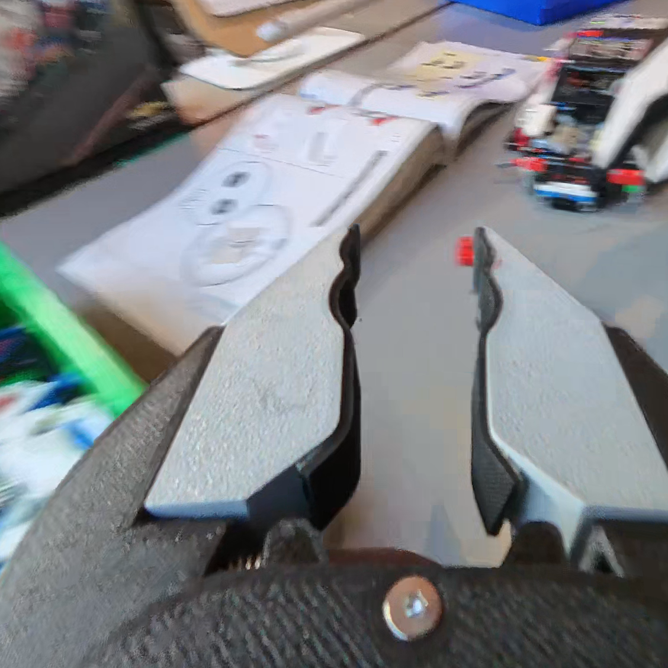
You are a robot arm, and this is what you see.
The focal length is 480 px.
Say the depth of the point at (370, 265). Roughly is fine.

~13in

Compute the depth difference, the point at (509, 120) minus the point at (623, 469). Roughly is fine.

~14in

Is the point at (423, 325) located more distant from the camera compared to the point at (517, 12)? Yes or no?

No

